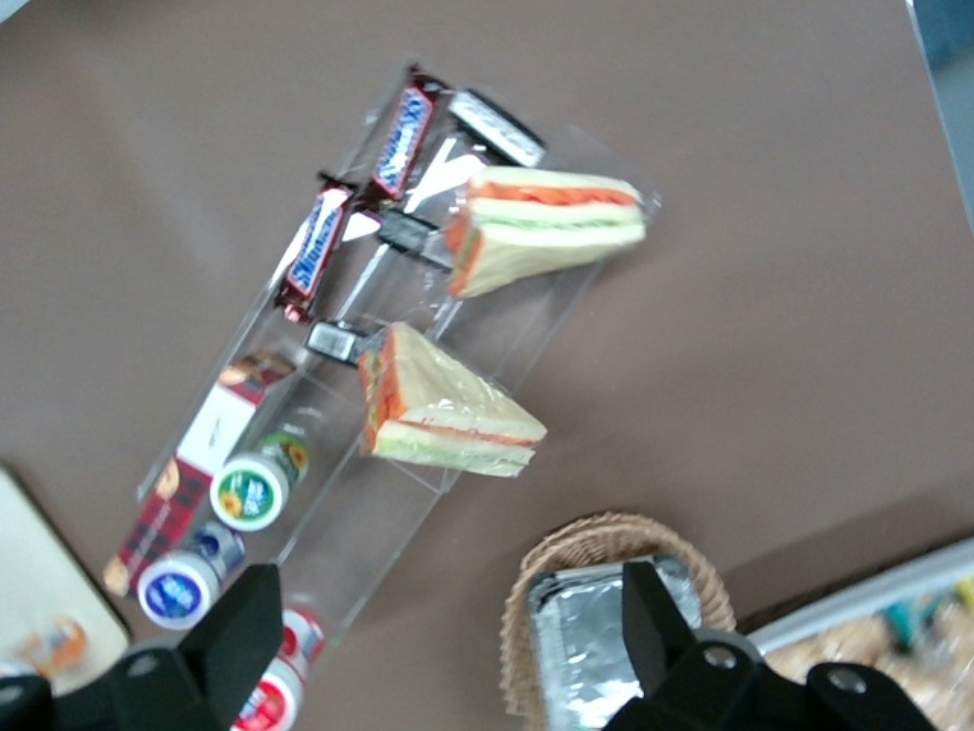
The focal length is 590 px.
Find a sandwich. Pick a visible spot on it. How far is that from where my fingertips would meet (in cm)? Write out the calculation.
Where the fingertips would meet: at (456, 567), depth ≈ 15.5 cm
Sandwich: at (434, 414), depth ≈ 35.9 cm
Forward = object depth - fingertip depth = 35.9 - 15.5 = 20.4 cm
Right of the fingertips ≈ -2.6 cm
Down from the fingertips ≈ -2.4 cm
Straight-line distance = √(forward² + right² + down²) = √(20.4² + (-2.6)² + (-2.4)²) = 20.7 cm
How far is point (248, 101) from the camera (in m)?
0.562
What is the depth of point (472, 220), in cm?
33.5
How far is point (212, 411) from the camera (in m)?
0.495
